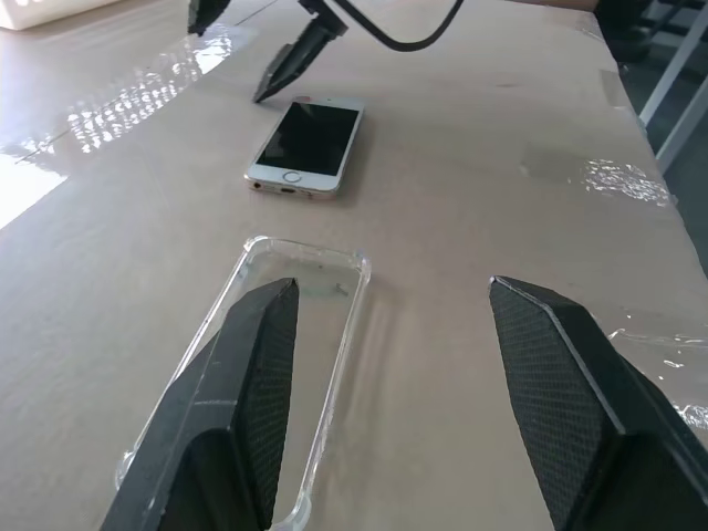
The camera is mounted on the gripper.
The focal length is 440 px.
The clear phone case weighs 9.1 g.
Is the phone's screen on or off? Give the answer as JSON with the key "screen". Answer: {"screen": "off"}
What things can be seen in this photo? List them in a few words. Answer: Smartphone, clear phone case, black gripper fingers, black cable, table, clear tape
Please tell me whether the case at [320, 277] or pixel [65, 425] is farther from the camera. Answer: case at [320, 277]
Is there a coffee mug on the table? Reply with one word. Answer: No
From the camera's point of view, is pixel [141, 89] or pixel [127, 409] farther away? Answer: pixel [141, 89]
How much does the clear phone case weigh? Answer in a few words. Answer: 9.1 g
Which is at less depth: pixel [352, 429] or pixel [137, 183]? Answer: pixel [352, 429]
